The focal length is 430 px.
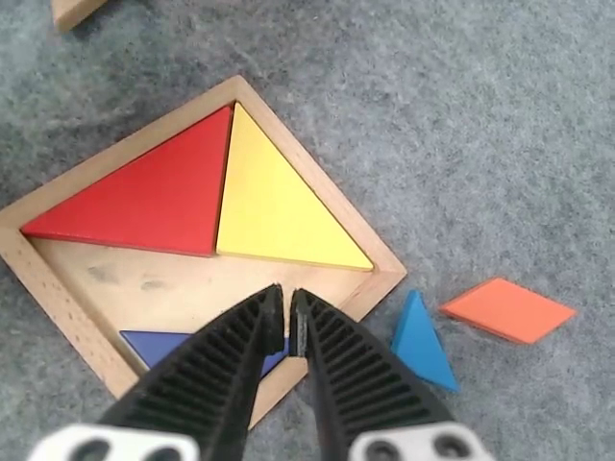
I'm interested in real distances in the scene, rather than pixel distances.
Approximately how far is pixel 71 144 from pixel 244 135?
70mm

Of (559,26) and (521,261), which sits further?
(559,26)

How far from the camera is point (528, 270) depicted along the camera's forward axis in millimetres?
226

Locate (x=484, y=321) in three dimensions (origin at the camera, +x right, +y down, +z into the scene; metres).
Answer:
(0.077, 0.042, 0.201)

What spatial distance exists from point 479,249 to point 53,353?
0.634 ft

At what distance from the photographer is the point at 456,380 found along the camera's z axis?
0.198 m

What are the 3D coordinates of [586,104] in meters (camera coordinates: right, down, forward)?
(0.169, -0.080, 0.272)

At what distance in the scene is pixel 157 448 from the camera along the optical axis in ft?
0.235

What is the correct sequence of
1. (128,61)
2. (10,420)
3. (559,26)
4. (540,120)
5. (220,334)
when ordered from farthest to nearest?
1. (559,26)
2. (540,120)
3. (128,61)
4. (10,420)
5. (220,334)

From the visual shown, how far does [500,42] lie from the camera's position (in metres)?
0.266

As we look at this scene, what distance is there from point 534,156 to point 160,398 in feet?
0.783

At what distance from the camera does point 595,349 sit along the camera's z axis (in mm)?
224

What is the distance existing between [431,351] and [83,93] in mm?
187

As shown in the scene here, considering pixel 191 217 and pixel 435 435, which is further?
pixel 191 217

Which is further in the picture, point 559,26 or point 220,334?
point 559,26

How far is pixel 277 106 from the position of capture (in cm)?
21.1

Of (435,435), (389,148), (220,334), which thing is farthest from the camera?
(389,148)

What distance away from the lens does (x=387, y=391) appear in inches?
3.50

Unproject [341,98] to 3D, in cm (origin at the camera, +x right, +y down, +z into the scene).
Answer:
(1.3, -6.8, 22.3)

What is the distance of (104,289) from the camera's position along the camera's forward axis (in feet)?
0.546

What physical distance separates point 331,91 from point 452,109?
7.1 cm

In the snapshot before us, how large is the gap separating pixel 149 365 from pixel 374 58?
7.35 inches

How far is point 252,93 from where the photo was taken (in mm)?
199
